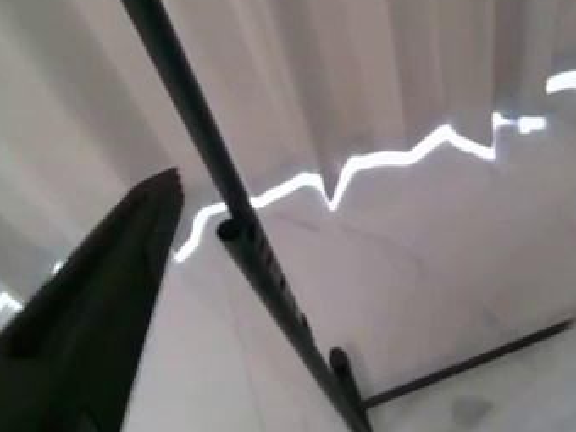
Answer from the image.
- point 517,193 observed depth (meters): 1.28
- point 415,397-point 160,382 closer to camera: point 415,397
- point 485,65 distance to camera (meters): 1.25
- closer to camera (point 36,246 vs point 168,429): point 168,429
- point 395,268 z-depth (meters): 1.26
